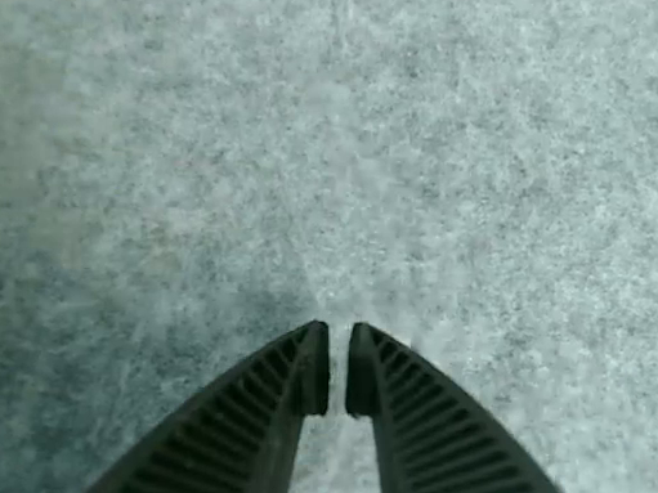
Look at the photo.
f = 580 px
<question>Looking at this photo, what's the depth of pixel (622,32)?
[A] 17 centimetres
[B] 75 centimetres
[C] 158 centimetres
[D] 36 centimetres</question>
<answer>A</answer>
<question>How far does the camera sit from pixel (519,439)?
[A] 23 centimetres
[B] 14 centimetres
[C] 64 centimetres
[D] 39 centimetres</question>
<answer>B</answer>
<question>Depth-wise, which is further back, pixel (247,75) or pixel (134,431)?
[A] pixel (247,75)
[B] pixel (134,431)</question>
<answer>A</answer>
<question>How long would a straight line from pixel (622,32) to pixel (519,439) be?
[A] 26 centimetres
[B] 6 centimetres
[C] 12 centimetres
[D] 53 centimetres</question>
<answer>C</answer>
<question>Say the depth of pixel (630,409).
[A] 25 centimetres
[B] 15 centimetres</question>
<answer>B</answer>
